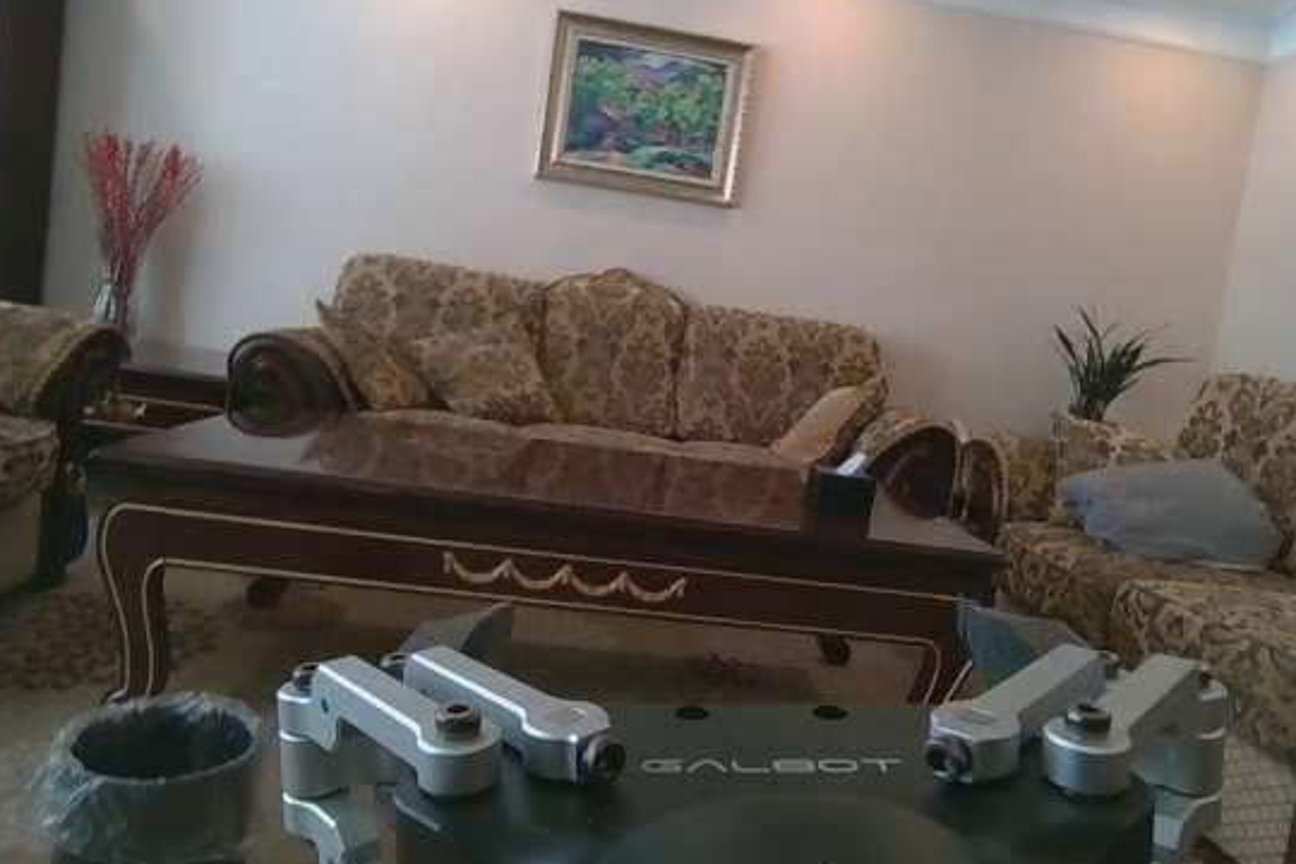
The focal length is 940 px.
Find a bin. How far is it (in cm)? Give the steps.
Location: (147, 836)
Edge pixels: (48, 833), (247, 835)
Apparent span = √((247 - 48)² + (835 - 833)²) = 199 px
Real span ≈ 21.3 cm
Distance from the camera = focal length · real span / apparent span = 940 · 21.3 / 199 = 100.6 cm
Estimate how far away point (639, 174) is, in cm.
371.8
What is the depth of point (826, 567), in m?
1.800
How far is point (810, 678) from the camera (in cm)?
243.2
